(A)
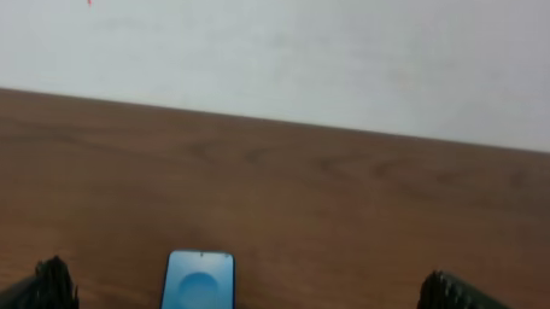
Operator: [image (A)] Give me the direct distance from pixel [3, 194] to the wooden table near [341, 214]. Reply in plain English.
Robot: Pixel [3, 194] and the wooden table near [341, 214] are 0.434 metres apart.
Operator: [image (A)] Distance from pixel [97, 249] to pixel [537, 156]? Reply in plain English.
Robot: As the crow flies, pixel [537, 156] to pixel [97, 249] is 0.756 metres.
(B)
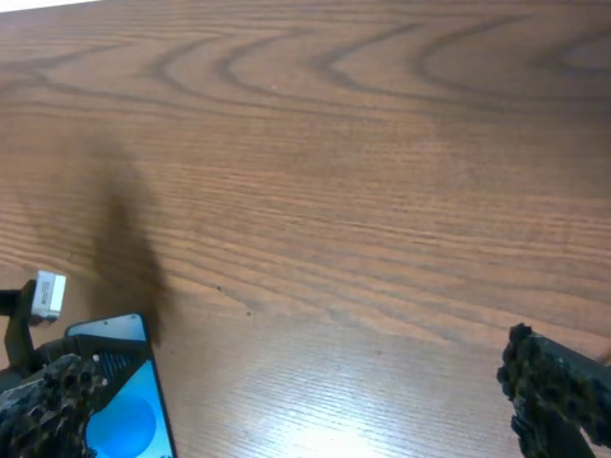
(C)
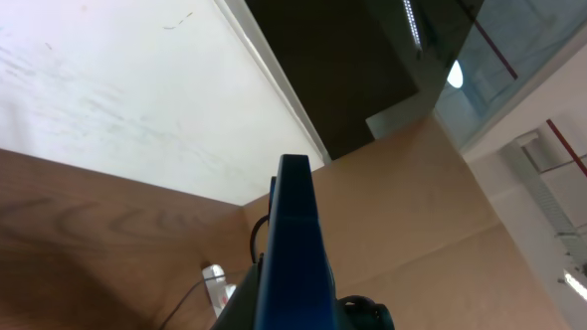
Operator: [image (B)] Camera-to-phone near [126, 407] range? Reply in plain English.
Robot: The camera is separated from the phone near [126, 407] by 0.347 metres.
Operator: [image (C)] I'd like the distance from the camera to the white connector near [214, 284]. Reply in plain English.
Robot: From the look of it, the white connector near [214, 284] is 0.746 metres from the camera.
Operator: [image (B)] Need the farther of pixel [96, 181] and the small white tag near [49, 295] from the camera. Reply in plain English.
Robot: For pixel [96, 181] versus the small white tag near [49, 295], the deeper object is pixel [96, 181].
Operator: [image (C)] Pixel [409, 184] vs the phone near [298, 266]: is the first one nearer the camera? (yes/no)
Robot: no
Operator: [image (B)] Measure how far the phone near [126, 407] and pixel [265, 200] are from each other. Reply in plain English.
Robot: The distance from the phone near [126, 407] to pixel [265, 200] is 0.224 metres.
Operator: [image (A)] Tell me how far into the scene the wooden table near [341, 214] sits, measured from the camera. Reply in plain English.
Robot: From the lens, the wooden table near [341, 214] is about 0.539 metres away.
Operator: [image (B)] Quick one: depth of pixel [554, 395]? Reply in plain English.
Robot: The distance between the lens and pixel [554, 395] is 0.078 metres.
